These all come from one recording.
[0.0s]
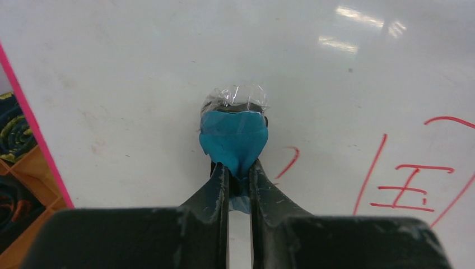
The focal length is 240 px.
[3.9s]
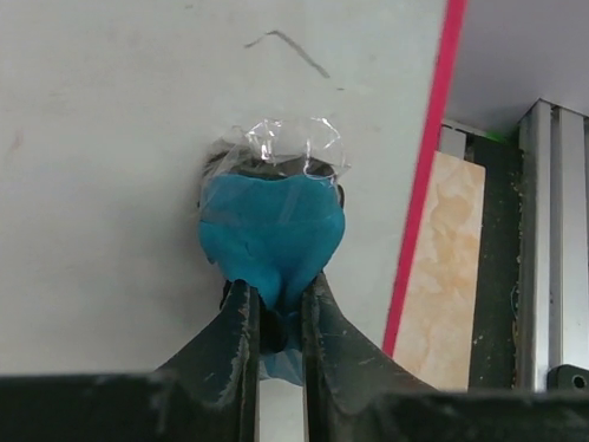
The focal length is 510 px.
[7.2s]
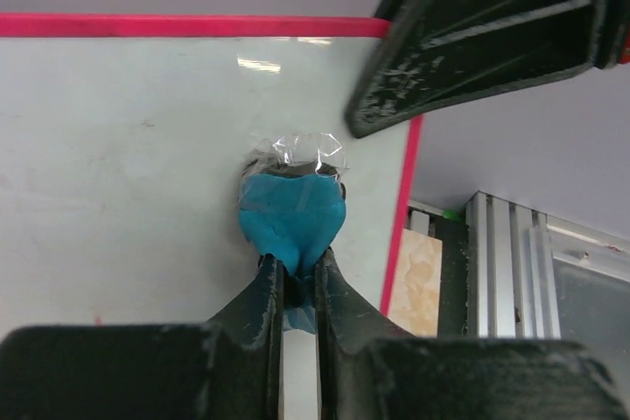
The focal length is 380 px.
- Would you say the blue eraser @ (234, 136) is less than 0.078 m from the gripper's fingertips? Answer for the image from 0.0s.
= yes
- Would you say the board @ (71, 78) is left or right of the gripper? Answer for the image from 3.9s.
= left
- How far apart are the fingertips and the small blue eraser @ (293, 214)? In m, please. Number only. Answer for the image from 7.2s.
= 0.034
